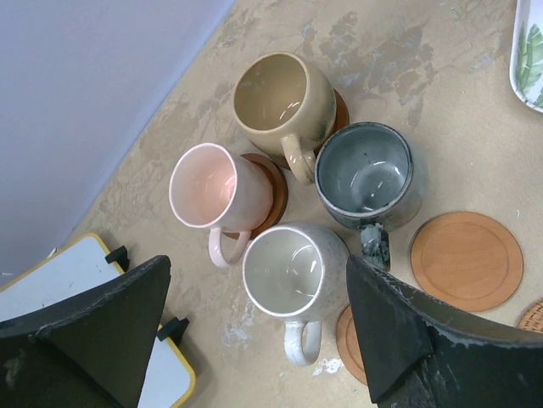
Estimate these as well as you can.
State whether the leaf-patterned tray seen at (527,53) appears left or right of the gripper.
Right, I think.
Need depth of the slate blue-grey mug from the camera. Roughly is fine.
The camera is 13 in from the slate blue-grey mug.
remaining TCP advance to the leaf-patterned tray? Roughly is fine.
9 in in the pointing direction.
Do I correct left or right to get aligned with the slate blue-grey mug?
I'd say right.
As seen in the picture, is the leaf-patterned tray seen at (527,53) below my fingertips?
No.
